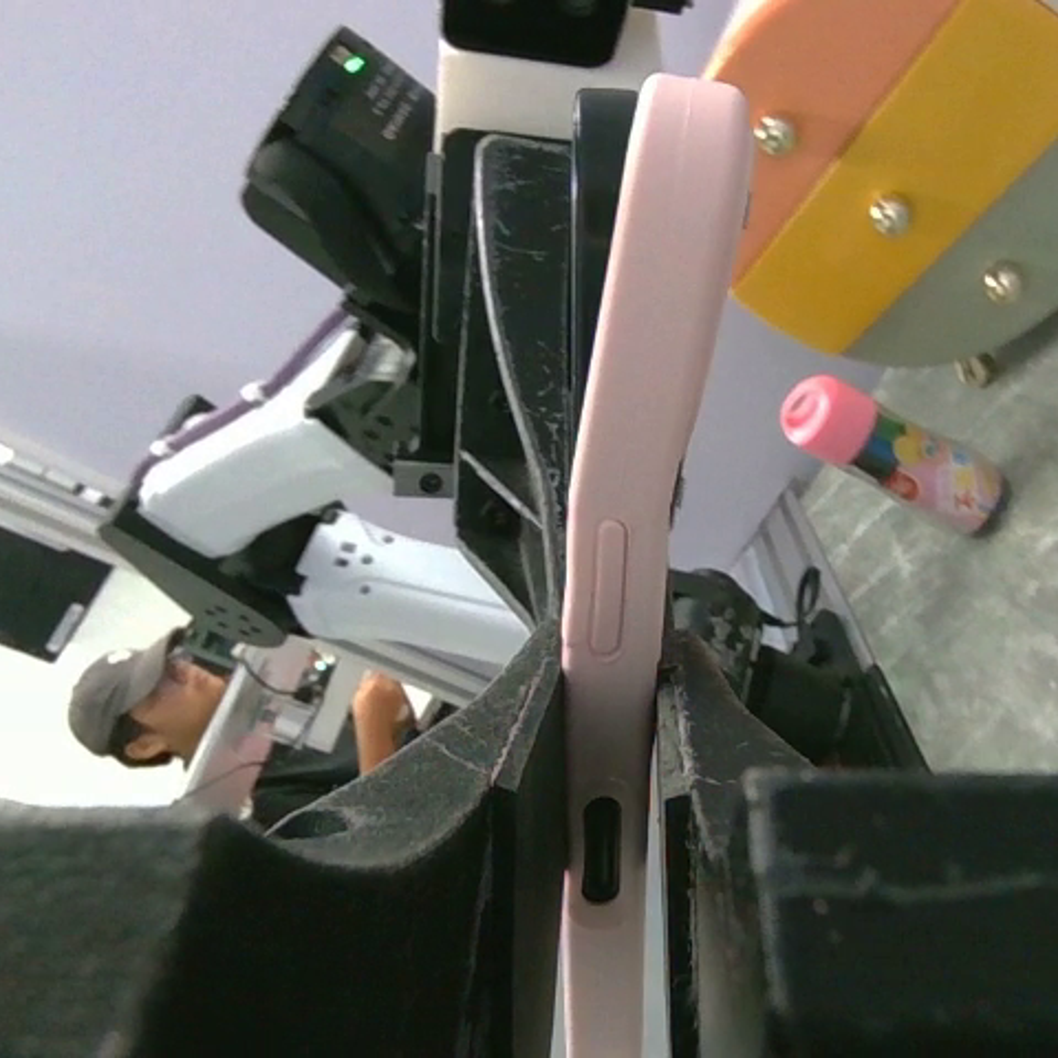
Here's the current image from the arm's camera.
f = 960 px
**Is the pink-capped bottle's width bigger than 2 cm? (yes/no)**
yes

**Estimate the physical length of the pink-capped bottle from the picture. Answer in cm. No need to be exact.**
13 cm

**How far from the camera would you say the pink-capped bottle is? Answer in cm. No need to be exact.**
52 cm

